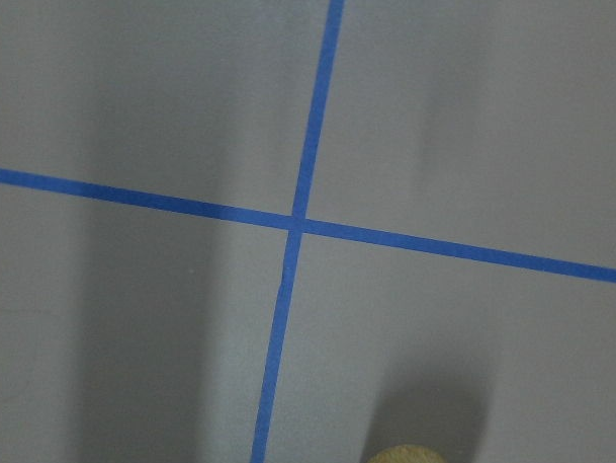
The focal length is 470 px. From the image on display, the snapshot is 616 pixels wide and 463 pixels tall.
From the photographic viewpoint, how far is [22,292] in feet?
1.070

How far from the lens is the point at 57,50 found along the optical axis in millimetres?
307

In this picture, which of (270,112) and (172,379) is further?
(172,379)

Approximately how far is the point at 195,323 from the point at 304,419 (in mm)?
106

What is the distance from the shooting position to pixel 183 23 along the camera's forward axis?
307mm

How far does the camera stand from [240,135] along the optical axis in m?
0.317

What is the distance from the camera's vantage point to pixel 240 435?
343 millimetres

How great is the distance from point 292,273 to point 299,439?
0.124 metres

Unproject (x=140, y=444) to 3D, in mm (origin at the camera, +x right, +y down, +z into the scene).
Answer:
(-122, 154, 342)

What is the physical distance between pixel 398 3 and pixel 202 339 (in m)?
0.267

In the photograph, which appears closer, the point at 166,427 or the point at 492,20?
the point at 492,20

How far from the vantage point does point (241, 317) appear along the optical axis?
0.333m

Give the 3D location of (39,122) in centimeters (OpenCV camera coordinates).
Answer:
(-17.9, -7.3, 31.2)

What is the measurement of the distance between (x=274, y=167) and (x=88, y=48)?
145 mm

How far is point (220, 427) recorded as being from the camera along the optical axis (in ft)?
1.122

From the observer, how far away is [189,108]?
31.4cm

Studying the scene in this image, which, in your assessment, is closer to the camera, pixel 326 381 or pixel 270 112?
pixel 270 112

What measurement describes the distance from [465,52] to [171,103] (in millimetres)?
202

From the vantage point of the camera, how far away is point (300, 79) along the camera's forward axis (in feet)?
1.029

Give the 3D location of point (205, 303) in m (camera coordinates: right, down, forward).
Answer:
(-0.072, 0.051, 0.331)

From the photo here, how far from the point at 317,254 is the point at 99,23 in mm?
211
